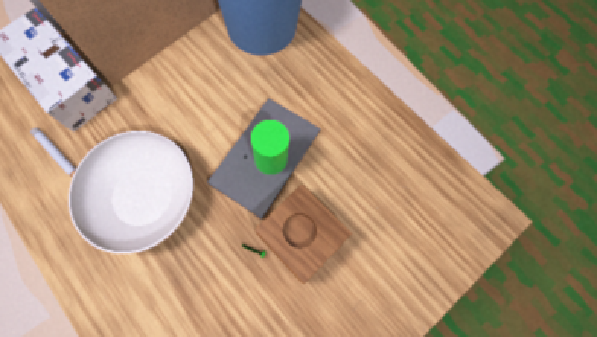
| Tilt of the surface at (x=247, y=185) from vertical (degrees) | 90 |
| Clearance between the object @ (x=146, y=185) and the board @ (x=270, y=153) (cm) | 1.8 |
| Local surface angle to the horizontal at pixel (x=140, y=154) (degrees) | 32 |
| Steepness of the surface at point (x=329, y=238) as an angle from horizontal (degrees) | 0 |
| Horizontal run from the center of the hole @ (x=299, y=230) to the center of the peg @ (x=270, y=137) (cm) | 8.2 |
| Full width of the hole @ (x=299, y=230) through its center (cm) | 3.1 |
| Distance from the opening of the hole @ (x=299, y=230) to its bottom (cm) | 1.0 |
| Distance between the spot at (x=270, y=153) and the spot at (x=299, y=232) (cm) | 8.0 |
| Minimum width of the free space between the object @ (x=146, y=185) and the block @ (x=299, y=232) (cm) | 6.7 |
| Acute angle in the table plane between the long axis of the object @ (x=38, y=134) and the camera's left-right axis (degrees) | 42 |
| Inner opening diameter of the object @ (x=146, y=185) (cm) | 11.7 |
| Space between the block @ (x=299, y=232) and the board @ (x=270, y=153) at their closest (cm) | 0.7 |
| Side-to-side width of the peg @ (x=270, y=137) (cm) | 3.4 |
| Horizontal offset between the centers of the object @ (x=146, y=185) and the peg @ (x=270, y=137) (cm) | 14.0 |
